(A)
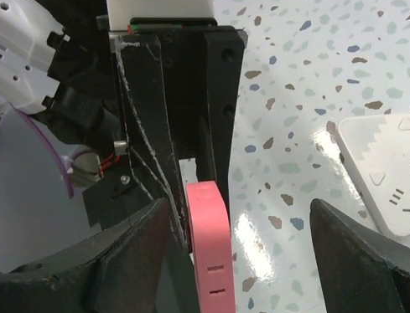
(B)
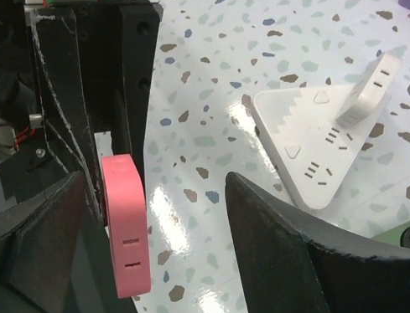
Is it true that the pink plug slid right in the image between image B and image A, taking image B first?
yes

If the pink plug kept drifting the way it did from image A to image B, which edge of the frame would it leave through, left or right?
left

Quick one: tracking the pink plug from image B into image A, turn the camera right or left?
right

